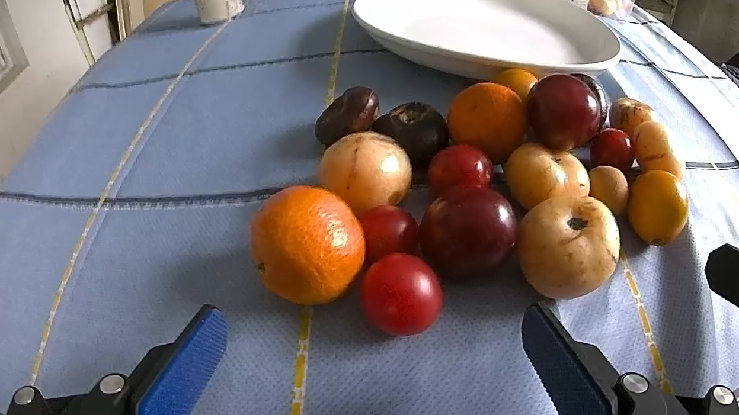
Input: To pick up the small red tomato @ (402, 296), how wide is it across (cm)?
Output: 3.0 cm
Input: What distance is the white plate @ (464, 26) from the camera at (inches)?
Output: 13.1 in
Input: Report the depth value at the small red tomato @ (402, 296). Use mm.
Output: 127 mm
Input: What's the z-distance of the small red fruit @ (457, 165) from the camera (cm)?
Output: 16.9 cm
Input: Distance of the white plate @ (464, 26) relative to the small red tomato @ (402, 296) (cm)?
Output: 30.8 cm
